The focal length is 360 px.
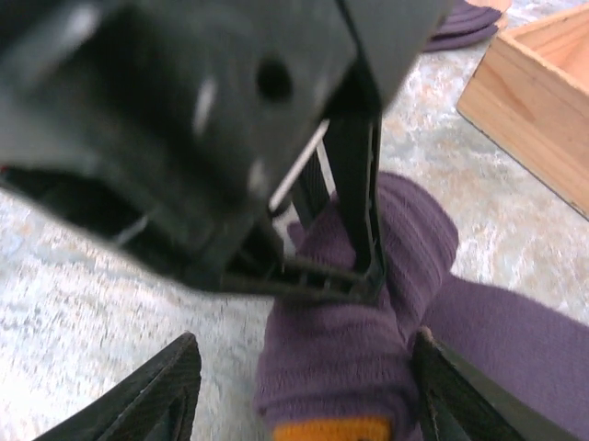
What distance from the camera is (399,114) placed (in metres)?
0.219

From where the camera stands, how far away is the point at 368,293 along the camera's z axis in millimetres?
110

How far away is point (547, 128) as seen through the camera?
0.606 feet

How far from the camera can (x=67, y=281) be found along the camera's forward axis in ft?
0.460

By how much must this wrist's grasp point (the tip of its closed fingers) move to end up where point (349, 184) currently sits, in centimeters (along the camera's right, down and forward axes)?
(1.1, -4.4, 0.0)

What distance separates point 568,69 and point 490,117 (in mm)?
110

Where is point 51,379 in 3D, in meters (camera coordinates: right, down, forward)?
(-0.084, 0.054, 0.121)

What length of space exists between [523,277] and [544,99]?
91mm

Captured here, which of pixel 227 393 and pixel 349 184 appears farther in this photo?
pixel 227 393

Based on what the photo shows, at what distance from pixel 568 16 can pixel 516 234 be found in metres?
0.140

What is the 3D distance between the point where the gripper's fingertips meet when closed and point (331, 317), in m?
0.011

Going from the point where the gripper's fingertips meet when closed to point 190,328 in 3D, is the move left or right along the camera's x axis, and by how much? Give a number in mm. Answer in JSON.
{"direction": "left", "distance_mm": 42}

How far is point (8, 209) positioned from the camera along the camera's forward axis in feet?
0.507

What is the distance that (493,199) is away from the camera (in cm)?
18.9

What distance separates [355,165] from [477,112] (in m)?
0.164

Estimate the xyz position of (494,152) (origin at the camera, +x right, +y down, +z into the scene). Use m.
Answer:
(0.115, -0.041, 0.210)

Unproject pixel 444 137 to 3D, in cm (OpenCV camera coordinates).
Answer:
(8.6, -5.0, 21.2)

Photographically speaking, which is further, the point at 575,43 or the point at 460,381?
the point at 575,43

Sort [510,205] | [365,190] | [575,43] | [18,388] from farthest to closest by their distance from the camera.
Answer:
[575,43] → [510,205] → [18,388] → [365,190]

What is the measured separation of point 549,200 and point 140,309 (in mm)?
209

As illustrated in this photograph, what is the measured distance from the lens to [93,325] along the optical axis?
5.20 inches

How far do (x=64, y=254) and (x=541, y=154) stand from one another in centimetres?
23.7

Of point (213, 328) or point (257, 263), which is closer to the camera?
point (257, 263)

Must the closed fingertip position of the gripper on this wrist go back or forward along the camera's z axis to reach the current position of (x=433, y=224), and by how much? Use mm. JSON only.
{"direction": "forward", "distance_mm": 26}

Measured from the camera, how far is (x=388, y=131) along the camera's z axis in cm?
20.9

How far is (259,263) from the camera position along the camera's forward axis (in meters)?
0.063

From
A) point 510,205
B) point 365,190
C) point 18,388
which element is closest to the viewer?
point 365,190
